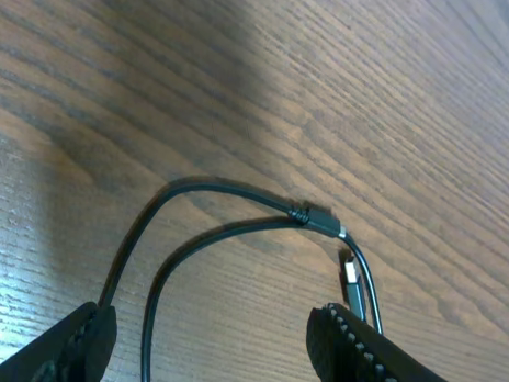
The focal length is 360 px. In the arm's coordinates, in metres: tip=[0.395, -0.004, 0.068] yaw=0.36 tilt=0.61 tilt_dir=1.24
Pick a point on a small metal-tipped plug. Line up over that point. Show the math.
Small metal-tipped plug: pixel (326, 223)
Where the gripper would land: (143, 270)
Gap right in the picture ≈ 0.103 m
Gap up in the picture ≈ 0.020 m
Picture right, in the arm's axes = (cos(yaw), sin(yaw)) = (cos(0.36), sin(0.36)) = (0.936, 0.352)
Picture up, in the arm's axes = (-sin(yaw), cos(yaw)) = (-0.352, 0.936)
Move = gap right × picture right + gap up × picture up = 0.103 × (0.936, 0.352) + 0.020 × (-0.352, 0.936) = (0.089, 0.055) m
Goal = tip + move = (0.395, -0.004) + (0.089, 0.055) = (0.484, 0.051) m
Length of the move = √(0.089² + 0.055²) = 0.105 m
Lined up before the move (within 0.02 m)? 0.105 ≥ 0.02, so no
